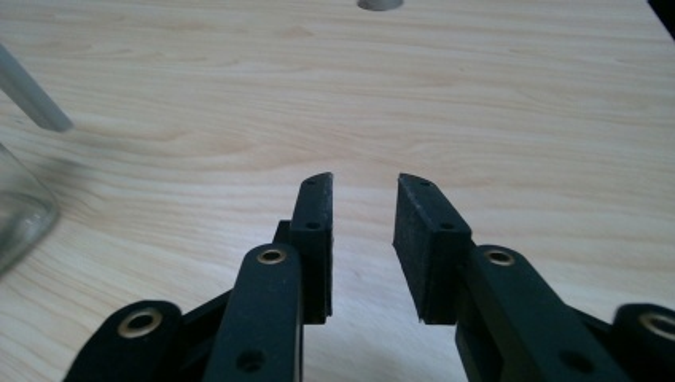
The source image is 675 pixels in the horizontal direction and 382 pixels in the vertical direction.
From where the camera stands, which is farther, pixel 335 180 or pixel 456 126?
pixel 456 126

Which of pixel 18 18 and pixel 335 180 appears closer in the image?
pixel 335 180

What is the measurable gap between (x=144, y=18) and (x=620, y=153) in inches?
17.88

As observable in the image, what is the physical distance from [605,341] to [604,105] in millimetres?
232

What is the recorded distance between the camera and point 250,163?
0.210 meters

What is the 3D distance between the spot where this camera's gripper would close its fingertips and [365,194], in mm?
78

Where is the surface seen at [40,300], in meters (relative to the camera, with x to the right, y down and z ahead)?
(-0.135, 0.050, 0.157)

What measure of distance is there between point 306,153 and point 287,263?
149 millimetres

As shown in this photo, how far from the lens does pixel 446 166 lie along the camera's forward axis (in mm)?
202

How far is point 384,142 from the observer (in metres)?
0.217

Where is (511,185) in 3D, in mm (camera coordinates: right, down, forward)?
(96, -3, 190)

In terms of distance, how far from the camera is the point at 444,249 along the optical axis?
7.5 centimetres

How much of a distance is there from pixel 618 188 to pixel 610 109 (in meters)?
0.076

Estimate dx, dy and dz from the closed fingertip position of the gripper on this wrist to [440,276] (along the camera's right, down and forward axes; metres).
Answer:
(0.014, 0.013, -0.035)

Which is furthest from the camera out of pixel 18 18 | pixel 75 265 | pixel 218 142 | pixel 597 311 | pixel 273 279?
pixel 18 18

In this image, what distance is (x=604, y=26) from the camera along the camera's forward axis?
1.010 ft

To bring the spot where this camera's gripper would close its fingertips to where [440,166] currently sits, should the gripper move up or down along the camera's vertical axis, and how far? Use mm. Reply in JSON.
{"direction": "up", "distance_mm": 21}

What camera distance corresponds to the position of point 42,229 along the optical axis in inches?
7.21

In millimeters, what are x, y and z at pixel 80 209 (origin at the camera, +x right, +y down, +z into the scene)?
(-144, 11, 193)

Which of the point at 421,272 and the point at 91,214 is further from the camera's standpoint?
the point at 91,214

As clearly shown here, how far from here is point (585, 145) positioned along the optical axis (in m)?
0.208

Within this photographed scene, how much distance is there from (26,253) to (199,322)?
0.562 ft

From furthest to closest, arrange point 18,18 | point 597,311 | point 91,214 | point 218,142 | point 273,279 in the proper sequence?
point 18,18 → point 218,142 → point 91,214 → point 597,311 → point 273,279

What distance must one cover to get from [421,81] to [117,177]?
217mm

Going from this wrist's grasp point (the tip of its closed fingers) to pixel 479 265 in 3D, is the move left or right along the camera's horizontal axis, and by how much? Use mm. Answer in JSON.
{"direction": "right", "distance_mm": 19}

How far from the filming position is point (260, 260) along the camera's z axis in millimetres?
71

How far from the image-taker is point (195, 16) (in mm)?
374
